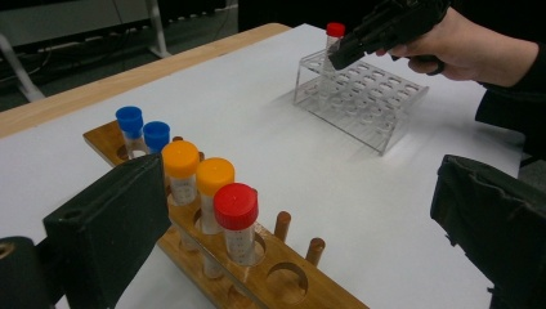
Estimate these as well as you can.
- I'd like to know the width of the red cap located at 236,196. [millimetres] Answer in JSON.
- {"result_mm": 20}
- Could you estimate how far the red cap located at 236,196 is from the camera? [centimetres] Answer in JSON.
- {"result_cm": 13.4}
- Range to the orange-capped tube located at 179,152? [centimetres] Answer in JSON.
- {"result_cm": 16.0}
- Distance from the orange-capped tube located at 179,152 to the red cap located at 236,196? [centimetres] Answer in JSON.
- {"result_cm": 5.0}
